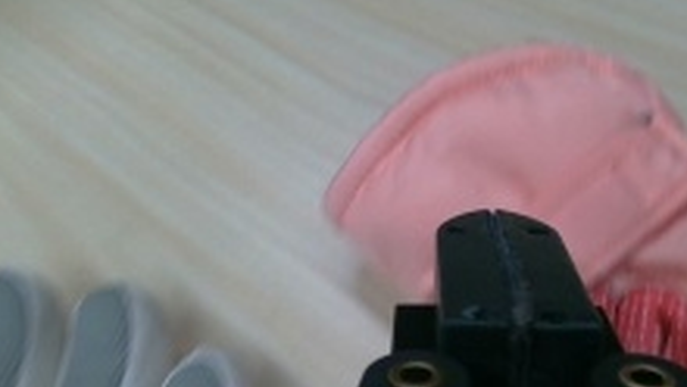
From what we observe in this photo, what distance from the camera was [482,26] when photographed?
25.4 centimetres

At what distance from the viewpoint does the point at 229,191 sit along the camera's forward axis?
0.773ft

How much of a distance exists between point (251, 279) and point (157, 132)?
3.04 inches

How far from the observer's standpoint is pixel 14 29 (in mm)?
317

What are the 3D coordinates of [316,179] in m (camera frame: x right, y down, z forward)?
(-0.008, -0.005, 0.230)

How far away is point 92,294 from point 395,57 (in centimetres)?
13.2

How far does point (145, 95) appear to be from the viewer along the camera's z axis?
0.273 meters

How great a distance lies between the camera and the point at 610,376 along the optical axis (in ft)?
0.226

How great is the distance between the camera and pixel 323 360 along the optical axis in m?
0.194

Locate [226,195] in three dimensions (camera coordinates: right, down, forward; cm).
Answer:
(-3.8, 0.1, 23.5)

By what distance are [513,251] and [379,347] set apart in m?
0.105

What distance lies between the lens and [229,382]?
7.00 inches

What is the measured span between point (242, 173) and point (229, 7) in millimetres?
90

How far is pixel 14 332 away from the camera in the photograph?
197 millimetres

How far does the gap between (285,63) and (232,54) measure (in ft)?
0.079

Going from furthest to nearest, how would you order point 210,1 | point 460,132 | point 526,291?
point 210,1 > point 460,132 > point 526,291

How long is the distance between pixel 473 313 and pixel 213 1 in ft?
0.812

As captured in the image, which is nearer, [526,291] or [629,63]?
[526,291]

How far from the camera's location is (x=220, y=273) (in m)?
0.218

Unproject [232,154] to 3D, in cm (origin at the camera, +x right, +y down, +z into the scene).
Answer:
(-3.8, -1.4, 24.5)

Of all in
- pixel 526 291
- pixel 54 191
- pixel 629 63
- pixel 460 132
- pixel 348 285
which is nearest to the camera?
pixel 526 291

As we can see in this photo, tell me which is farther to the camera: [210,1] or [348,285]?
[210,1]

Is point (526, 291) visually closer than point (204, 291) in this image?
Yes
